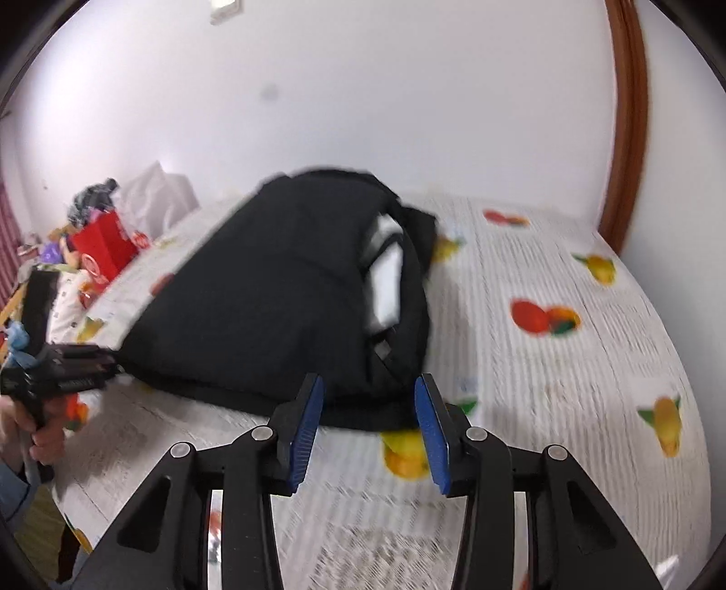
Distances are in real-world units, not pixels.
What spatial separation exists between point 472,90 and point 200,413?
0.611 meters

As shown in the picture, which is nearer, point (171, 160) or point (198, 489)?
point (198, 489)

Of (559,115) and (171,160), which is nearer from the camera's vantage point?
(559,115)

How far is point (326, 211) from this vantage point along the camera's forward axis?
0.285 m

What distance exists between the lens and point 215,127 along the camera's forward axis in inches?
18.20

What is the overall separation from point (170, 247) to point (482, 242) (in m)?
0.506

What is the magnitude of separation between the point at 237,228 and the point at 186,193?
0.463m

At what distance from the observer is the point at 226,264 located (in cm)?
25.6

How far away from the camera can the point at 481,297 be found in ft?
0.908

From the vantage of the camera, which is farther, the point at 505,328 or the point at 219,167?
the point at 219,167

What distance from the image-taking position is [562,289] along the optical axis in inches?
10.75

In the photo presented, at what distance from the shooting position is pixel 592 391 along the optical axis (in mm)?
174

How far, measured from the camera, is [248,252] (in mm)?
263

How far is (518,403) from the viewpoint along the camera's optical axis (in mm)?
183

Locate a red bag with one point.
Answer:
[107, 245]

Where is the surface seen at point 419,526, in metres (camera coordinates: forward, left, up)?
(0.129, -0.032, -0.131)

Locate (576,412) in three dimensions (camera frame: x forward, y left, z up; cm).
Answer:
(16.5, -16.8, -8.3)

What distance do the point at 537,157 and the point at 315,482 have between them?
0.600 meters
